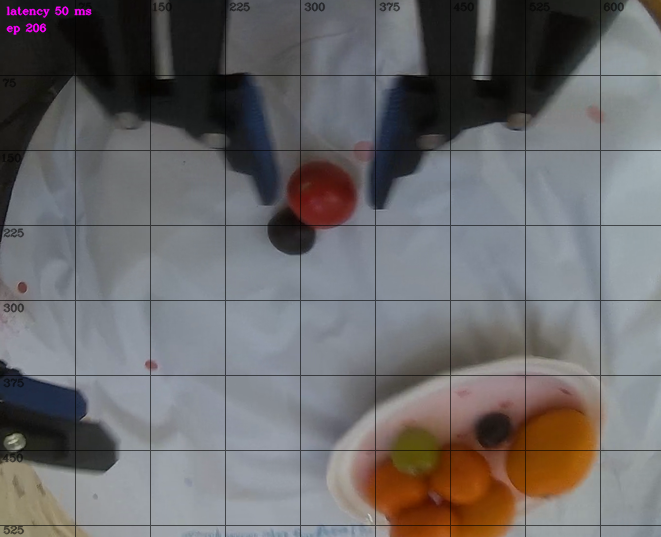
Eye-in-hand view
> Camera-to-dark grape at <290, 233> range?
142 mm.
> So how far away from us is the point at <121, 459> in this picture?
219 mm.
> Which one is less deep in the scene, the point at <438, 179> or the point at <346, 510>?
The point at <438, 179>.
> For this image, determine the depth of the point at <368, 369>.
161 mm.
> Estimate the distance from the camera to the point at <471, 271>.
138 mm.
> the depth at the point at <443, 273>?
142 mm.
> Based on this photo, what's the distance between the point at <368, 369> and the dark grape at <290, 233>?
85 mm.
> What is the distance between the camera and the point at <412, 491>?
148 mm.
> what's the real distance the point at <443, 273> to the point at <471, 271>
15 mm.
